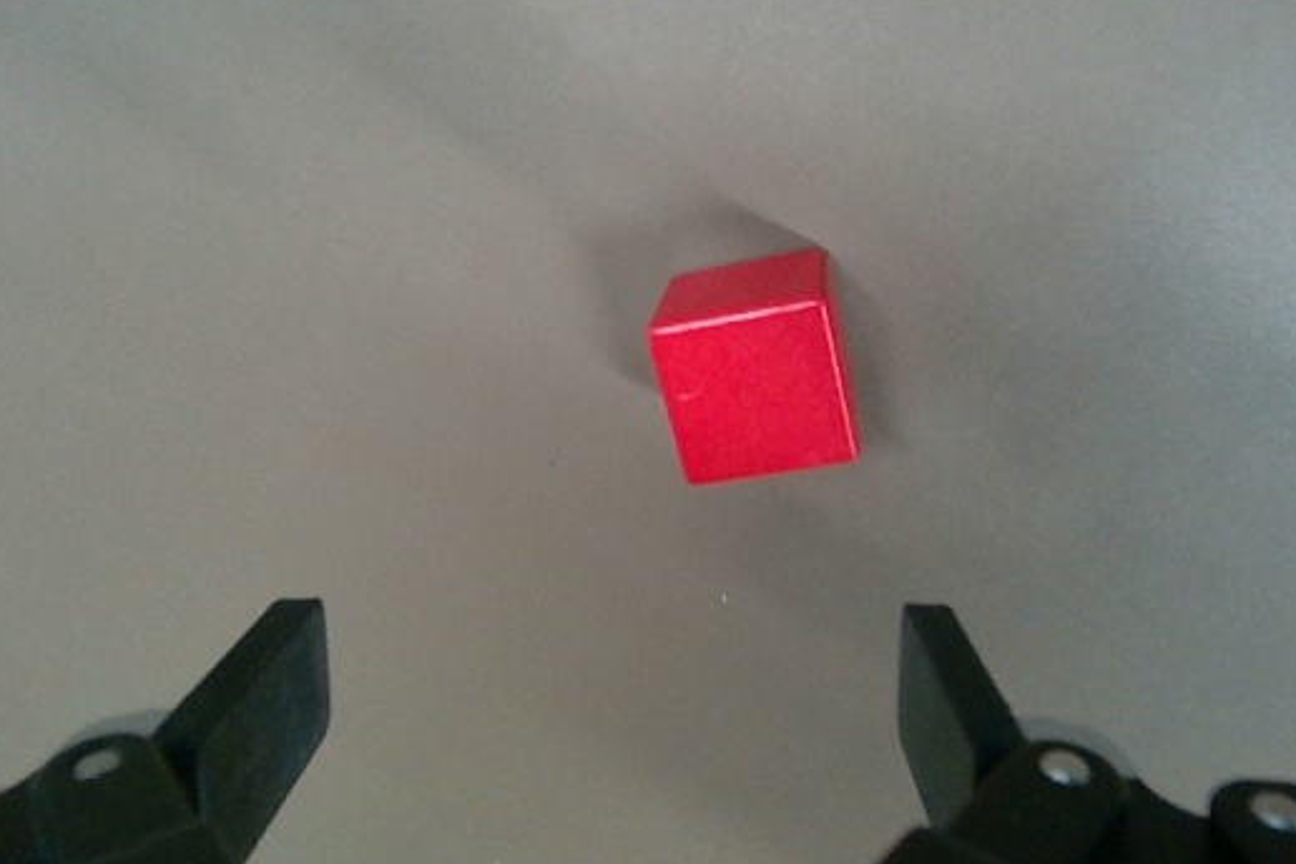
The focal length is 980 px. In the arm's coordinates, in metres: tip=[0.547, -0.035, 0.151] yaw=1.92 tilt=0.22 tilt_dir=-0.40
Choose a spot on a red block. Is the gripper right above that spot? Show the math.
Red block: at (749, 347)
Where the gripper would land: (695, 430)
Error right in the picture: about 0.014 m
Error up in the picture: about 0.025 m
Picture right, in the arm's axes = (cos(yaw), sin(yaw)) = (cos(1.92), sin(1.92)) = (-0.342, 0.940)
Picture up, in the arm's axes = (-sin(yaw), cos(yaw)) = (-0.940, -0.342)
Move = error right * picture right + error up * picture up = 0.014 * (-0.342, 0.940) + 0.025 * (-0.940, -0.342) = (-0.028, 0.005) m
Target = tip + move = (0.547, -0.035) + (-0.028, 0.005) = (0.519, -0.030) m
Length of the move = sqrt((-0.028)^2 + 0.005^2) = 0.028 m
Lined up (within 0.02 m)? 0.028 >= 0.02, so no
